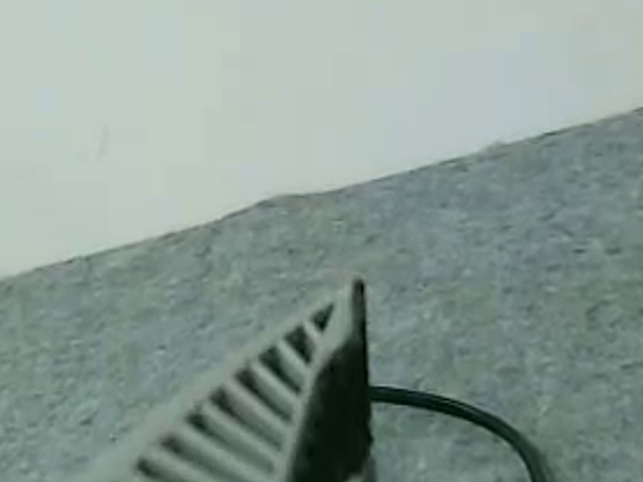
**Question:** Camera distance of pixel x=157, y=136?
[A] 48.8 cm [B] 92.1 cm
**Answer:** [A]

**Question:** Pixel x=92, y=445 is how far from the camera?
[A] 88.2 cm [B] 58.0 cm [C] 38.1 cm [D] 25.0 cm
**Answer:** [C]

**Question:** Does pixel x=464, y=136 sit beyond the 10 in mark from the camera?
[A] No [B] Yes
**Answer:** [B]

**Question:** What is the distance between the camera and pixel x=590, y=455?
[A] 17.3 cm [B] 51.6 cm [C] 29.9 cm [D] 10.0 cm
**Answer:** [C]

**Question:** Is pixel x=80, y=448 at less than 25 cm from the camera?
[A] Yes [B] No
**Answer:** [B]

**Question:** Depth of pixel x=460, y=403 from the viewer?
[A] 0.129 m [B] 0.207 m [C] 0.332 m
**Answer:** [C]

